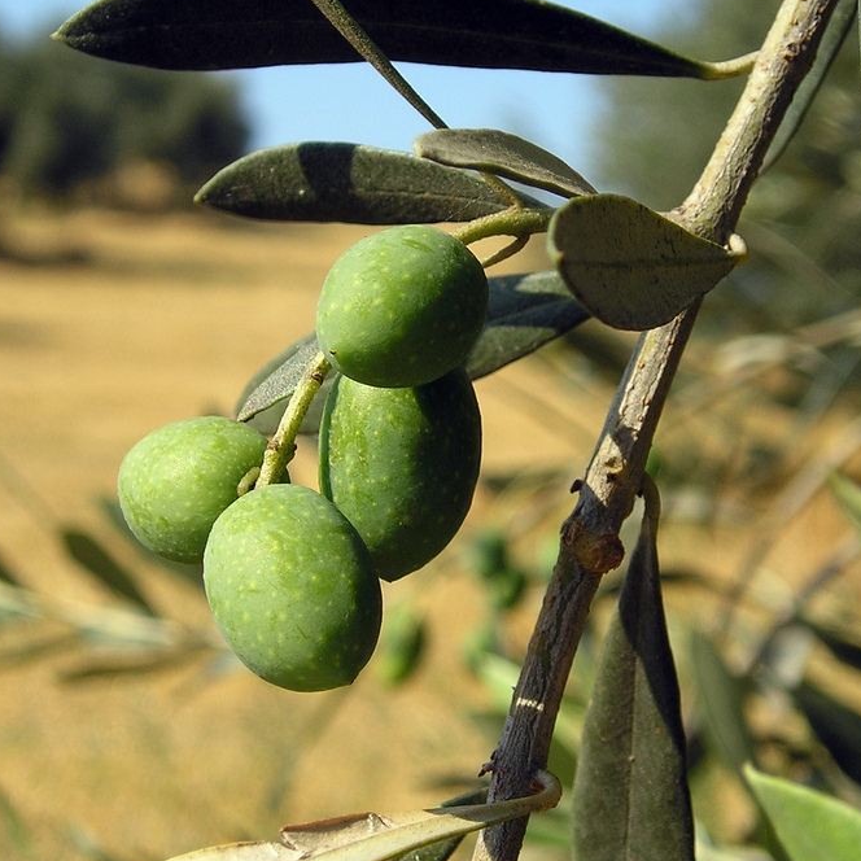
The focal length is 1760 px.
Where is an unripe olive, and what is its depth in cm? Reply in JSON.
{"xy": [402, 466], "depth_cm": 17.7}
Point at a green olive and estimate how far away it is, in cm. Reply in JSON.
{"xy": [292, 588], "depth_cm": 16.9}
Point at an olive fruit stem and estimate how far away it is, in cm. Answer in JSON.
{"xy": [293, 422], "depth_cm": 17.5}
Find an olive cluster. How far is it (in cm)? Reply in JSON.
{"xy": [365, 468], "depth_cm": 17.8}
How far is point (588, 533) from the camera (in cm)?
17.4
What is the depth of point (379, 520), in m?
0.180
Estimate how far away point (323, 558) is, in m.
0.170
